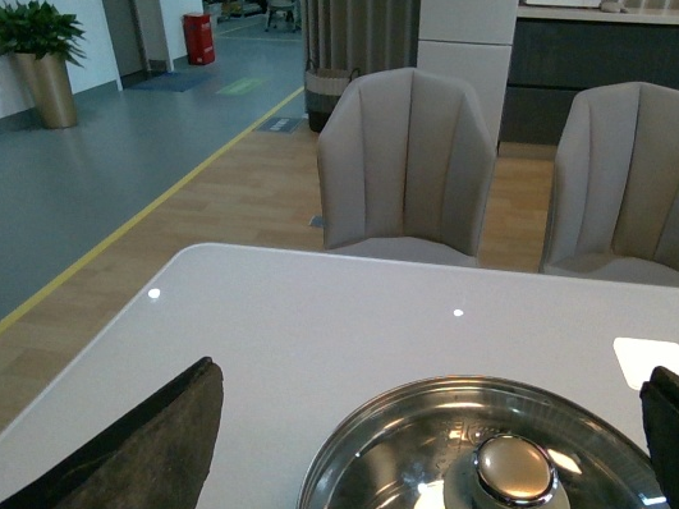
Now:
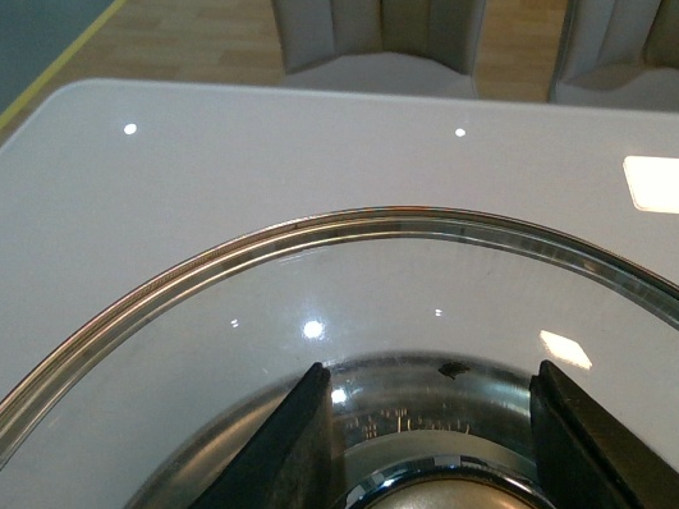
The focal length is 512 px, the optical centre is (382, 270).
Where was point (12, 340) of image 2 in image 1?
hidden
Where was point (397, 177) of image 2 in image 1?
[432, 317]
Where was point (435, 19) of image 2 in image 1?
[446, 214]
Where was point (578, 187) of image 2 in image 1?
[561, 328]
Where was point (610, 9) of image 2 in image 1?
[582, 213]
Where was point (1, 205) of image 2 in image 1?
[149, 322]
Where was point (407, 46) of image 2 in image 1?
[423, 233]
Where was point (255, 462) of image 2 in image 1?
on the gripper
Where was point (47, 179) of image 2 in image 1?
[180, 307]
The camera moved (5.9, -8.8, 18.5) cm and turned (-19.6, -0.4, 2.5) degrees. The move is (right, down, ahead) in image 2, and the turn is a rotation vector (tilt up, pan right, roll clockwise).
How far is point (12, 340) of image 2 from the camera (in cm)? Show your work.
Match in image 1: hidden, so can't triangulate
Depth by eye ≈ 39.4 cm
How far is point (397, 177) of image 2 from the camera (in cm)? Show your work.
Match in image 1: (432, 317)
Lens distortion: small
Without the rotation = (432, 317) rotated by (19.6, 0.4, -2.5) degrees = (435, 137)
Shift in y = 137 - 177 = -40 px
Pixels from centre = 137 - 270 = -133 px
Depth = (focal length × move down - pixels from centre × move ahead) / shift = (512 × (-8.8) - (-133) × 18.5) / (-40) = (-4505.6 - (-2460.5)) / (-40) = -2045.1 / (-40) = 51.1 cm
